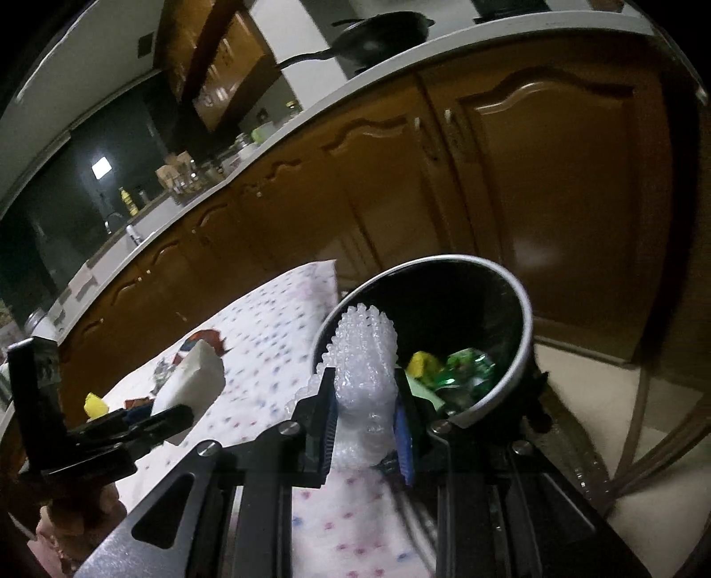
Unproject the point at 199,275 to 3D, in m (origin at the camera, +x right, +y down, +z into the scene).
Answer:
(-0.937, -0.176, 1.385)

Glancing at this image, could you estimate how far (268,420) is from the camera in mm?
244

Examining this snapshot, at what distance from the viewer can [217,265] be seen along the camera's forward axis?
1.442 meters

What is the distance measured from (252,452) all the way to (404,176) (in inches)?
25.67

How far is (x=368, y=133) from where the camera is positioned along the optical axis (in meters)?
0.564

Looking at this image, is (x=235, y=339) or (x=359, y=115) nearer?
(x=235, y=339)

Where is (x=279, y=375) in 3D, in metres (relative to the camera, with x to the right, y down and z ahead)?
(-0.090, 0.077, 0.287)

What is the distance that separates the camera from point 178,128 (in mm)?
1518

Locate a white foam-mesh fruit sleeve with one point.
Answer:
(365,378)

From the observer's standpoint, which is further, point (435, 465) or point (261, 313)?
point (261, 313)

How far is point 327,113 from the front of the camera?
583 mm

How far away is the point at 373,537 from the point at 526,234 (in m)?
0.572

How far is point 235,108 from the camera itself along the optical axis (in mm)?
1390

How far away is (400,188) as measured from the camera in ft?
2.088

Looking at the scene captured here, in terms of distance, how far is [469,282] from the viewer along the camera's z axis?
0.275 m

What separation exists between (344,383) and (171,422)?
137 millimetres

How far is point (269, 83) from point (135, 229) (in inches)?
52.96

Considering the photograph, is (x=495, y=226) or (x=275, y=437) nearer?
(x=275, y=437)
